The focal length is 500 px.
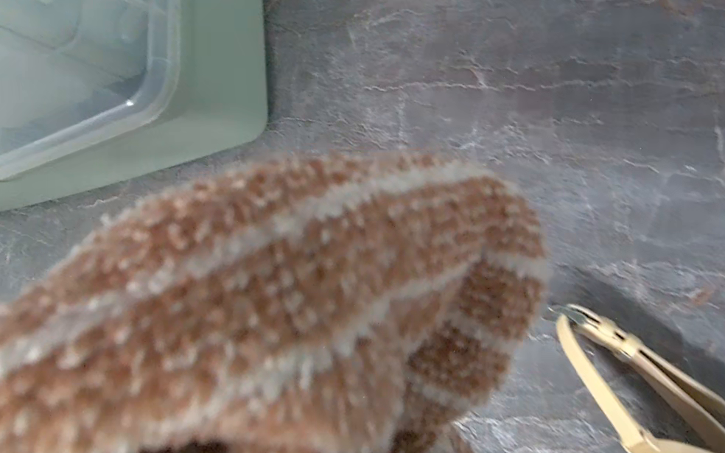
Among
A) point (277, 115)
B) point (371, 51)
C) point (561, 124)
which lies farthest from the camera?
point (277, 115)

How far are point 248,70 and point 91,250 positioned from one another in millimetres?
265

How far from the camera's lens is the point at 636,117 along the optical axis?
25.1 centimetres

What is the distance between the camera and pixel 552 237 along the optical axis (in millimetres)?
261

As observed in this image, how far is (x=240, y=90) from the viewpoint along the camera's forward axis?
29.3 cm

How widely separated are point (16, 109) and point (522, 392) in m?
0.29

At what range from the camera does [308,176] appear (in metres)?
0.07

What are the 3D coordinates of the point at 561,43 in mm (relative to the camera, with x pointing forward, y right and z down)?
(265, 98, -88)

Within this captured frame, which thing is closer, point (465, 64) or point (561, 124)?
point (561, 124)

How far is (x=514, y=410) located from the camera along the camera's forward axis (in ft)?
0.86

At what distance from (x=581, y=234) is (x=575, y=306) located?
0.03m

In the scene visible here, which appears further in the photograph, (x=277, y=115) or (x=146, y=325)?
(x=277, y=115)

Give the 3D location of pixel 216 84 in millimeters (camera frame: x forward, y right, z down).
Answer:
(267, -84, -76)

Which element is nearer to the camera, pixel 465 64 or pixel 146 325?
pixel 146 325

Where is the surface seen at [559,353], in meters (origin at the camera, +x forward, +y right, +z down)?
(0.257, 0.086, 0.051)

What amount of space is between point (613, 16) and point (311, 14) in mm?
175

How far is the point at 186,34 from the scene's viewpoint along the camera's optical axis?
0.23m

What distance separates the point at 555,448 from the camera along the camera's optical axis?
25.5 centimetres

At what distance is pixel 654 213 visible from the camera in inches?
9.70

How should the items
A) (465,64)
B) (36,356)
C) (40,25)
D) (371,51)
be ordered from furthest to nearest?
(371,51) → (465,64) → (40,25) → (36,356)

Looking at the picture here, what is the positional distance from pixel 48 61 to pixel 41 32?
1.7cm

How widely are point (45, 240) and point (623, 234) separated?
45.1 centimetres

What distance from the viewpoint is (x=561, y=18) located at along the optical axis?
0.872 ft
